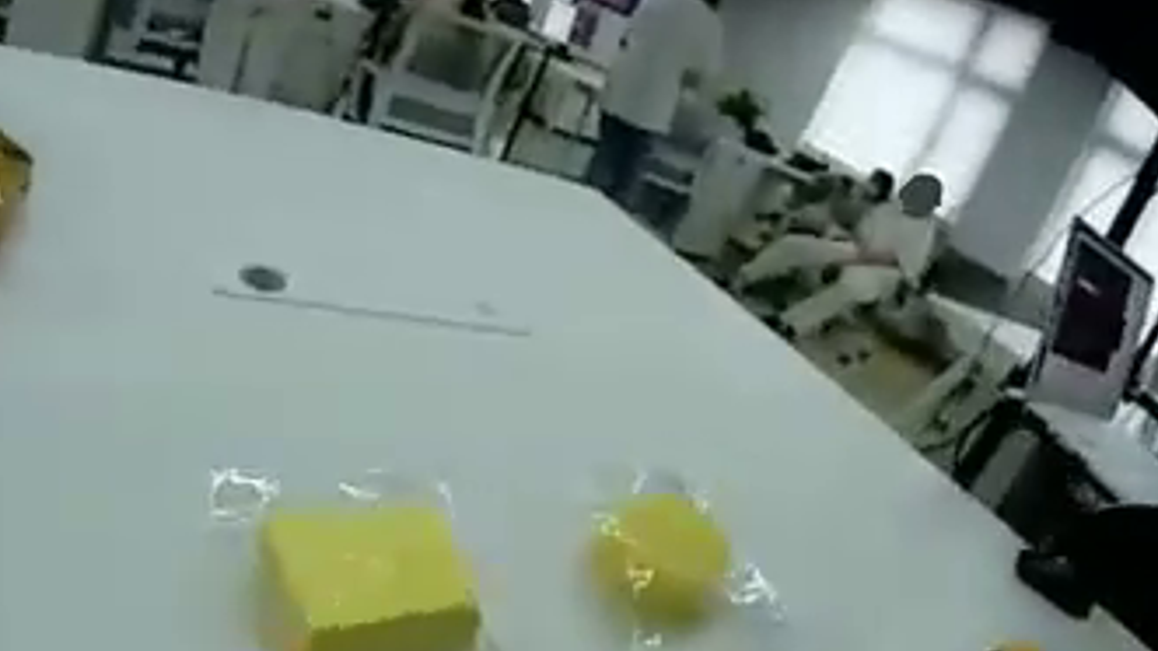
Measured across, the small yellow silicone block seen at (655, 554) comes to 79 millimetres.
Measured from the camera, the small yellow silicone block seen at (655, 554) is 395 millimetres away.
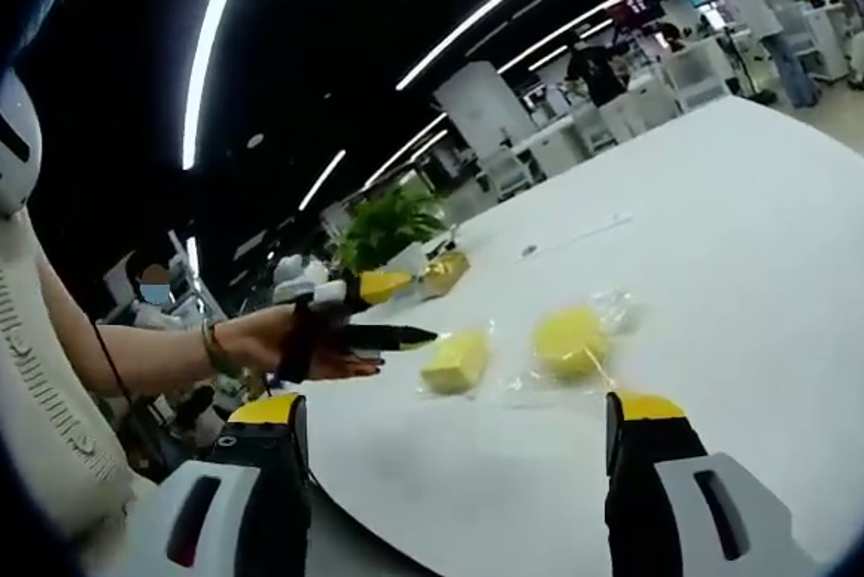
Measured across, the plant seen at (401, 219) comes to 175 millimetres.
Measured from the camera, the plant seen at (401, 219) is 934 millimetres away.
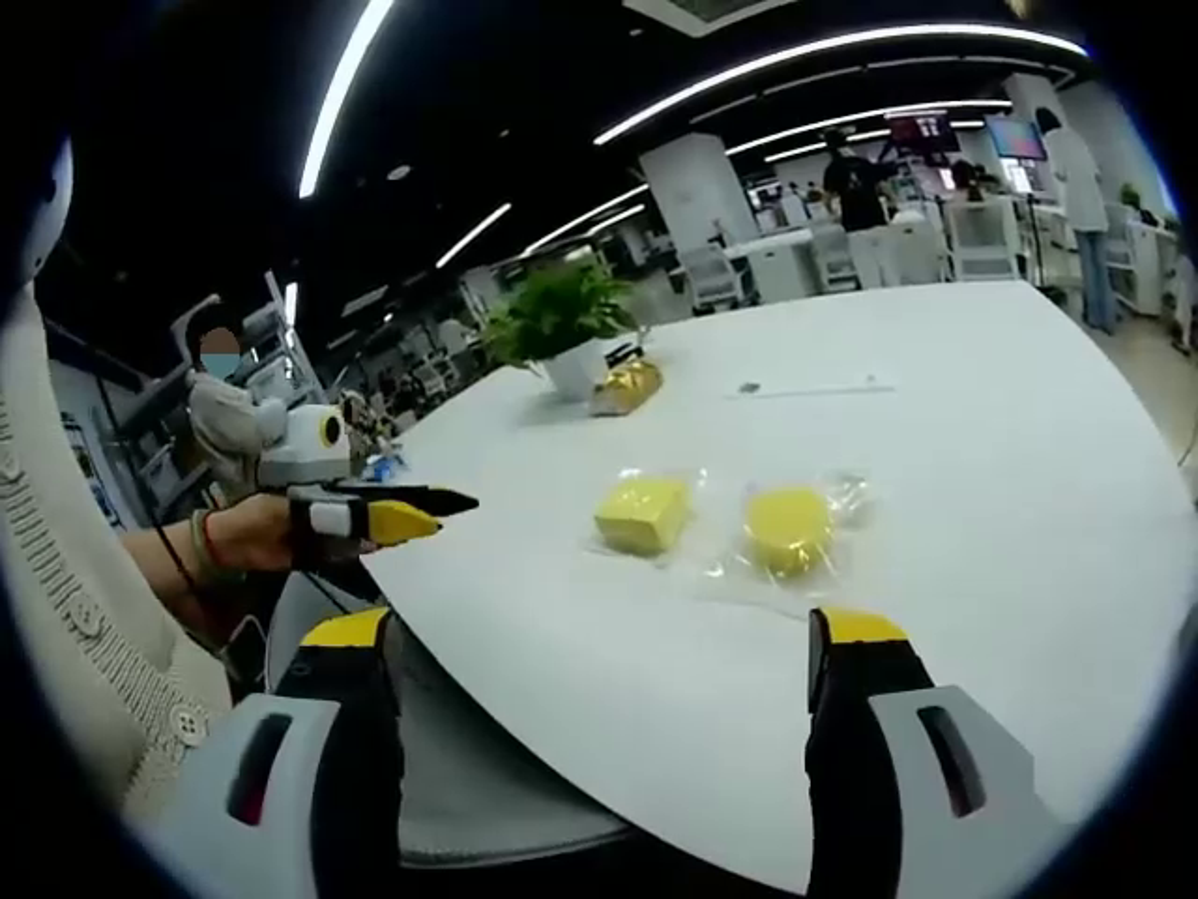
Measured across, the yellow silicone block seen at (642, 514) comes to 99 millimetres.
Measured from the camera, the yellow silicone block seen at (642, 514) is 396 millimetres away.
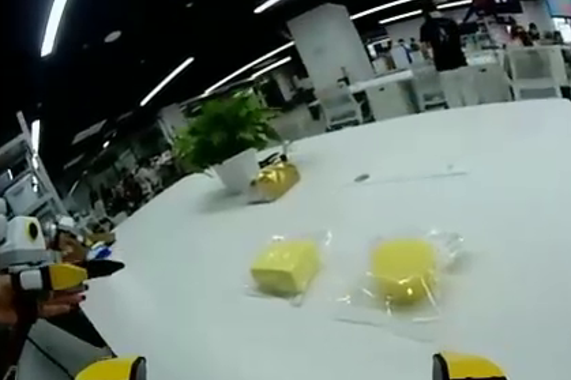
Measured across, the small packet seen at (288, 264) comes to 102 millimetres.
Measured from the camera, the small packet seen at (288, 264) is 395 millimetres away.
